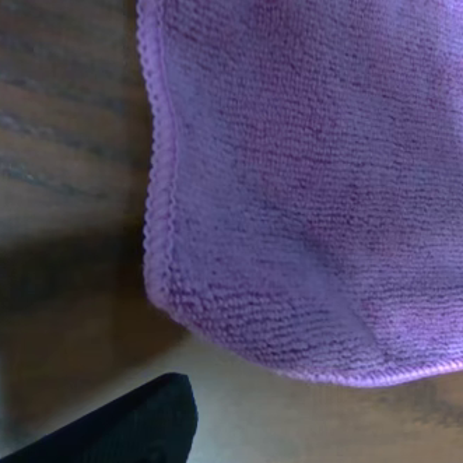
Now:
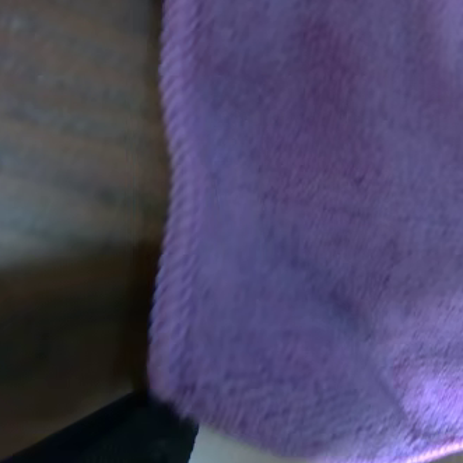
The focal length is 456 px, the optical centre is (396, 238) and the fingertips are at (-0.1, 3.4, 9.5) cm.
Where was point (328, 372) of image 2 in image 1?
[300, 294]
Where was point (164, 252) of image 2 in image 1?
[151, 182]
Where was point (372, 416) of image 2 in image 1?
[344, 333]
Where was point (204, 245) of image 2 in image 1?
[184, 180]
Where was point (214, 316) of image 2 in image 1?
[197, 239]
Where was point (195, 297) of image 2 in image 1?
[179, 219]
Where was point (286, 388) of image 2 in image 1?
[263, 301]
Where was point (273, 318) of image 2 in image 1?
[250, 247]
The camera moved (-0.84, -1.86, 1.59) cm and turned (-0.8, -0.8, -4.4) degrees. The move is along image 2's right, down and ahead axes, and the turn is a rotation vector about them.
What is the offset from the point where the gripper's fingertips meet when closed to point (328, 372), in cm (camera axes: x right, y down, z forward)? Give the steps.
Same point in image 1: (300, 294)
Lens distortion: small
With the camera's turn undone = (300, 294) rotated by (0.8, 0.8, 4.4) degrees = (303, 280)
Parallax in y = 280 − 372 = -92 px
Pixels from centre = 280 − 238 = 42 px
Depth = (focal length × move down − pixels from centre × move ahead) ÷ parallax = (456 × (-1.86) − 42 × 1.59) ÷ (-92) = (-848.16 − 66.78) ÷ (-92) = -914.94 ÷ (-92) = 9.9 cm
Right of the camera = (x − centre x) × depth ÷ focal length = (328 − 396) × 9.9 ÷ 456 = -1.5 cm
Down from the camera = (y − centre y) × depth ÷ focal length = (372 − 238) × 9.9 ÷ 456 = 2.9 cm
Offset = (right, down, depth) − fingertips = (-1.5, 2.9, 9.9) − (-0.1, 3.4, 9.5) = (-1.4, -0.5, 0.4) cm
Between the fingers? maybe
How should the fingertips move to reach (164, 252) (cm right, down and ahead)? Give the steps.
Same point in image 1: (151, 182)
Lens distortion: small
With the camera's turn undone = (151, 182) rotated by (0.8, 0.8, 4.4) degrees = (164, 158)
Parallax in y = 158 − 252 = -94 px
Pixels from centre = 158 − 238 = -80 px
Depth = (focal length × move down − pixels from centre × move ahead) ÷ parallax = (456 × (-1.86) − (-80) × 1.59) ÷ (-94) = (-848.16 − (-127.2)) ÷ (-94) = -720.96 ÷ (-94) = 7.7 cm
Right of the camera = (x − centre x) × depth ÷ focal length = (164 − 396) × 7.7 ÷ 456 = -3.9 cm
Down from the camera = (y − centre y) × depth ÷ focal length = (252 − 238) × 7.7 ÷ 456 = 0.2 cm
Offset = (right, down, depth) − fingertips = (-3.9, 0.2, 7.7) − (-0.1, 3.4, 9.5) = (-3.8, -3.2, -1.8) cm
Between the fingers? no
